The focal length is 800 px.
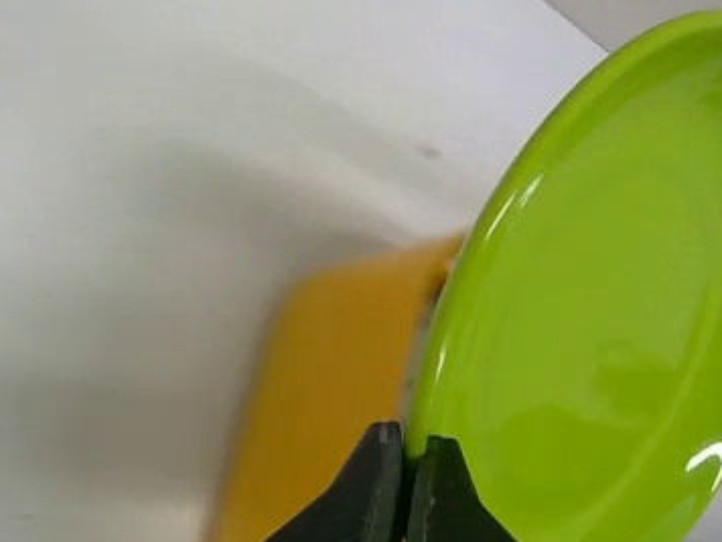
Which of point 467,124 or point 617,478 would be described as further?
point 467,124

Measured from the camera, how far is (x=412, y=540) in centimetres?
9.1

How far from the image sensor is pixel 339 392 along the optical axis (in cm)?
32.9

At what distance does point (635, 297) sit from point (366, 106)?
0.894ft

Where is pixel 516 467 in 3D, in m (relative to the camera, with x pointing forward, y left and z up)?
(0.180, -0.036, -0.046)

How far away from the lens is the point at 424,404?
0.13 meters

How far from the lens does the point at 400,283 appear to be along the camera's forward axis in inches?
13.06

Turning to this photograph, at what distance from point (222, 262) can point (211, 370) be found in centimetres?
4.9

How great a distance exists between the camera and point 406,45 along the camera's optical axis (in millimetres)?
465

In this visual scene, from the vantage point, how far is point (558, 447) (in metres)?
0.19

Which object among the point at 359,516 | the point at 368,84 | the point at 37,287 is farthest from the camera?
the point at 368,84

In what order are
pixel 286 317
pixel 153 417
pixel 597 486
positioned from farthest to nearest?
pixel 286 317 > pixel 153 417 > pixel 597 486

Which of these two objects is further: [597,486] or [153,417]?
[153,417]

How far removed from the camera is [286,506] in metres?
0.32

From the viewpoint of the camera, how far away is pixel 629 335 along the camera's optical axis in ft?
0.64

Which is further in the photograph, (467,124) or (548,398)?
(467,124)

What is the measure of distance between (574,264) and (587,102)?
1.66 inches

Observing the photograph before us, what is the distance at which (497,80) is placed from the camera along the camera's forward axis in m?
0.52

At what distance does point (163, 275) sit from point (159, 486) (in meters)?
0.09

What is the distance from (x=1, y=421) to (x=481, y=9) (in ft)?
1.21

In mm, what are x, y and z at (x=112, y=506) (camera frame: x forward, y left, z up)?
(328, 101, -96)

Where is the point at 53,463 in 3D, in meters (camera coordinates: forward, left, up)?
(0.315, 0.118, -0.075)

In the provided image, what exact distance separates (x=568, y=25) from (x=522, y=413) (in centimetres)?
46.7
